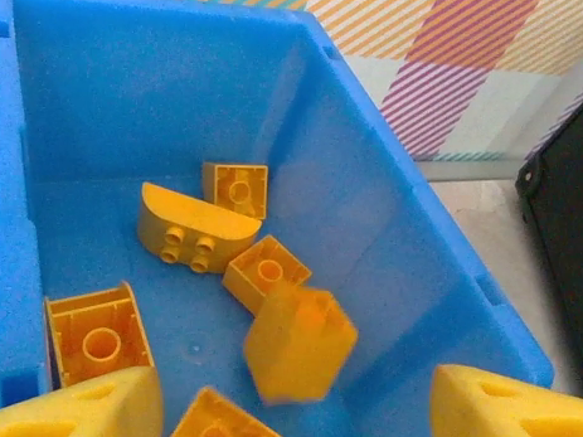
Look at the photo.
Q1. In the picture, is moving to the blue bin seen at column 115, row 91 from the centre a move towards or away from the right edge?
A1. away from

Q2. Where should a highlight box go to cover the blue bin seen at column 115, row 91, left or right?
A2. left

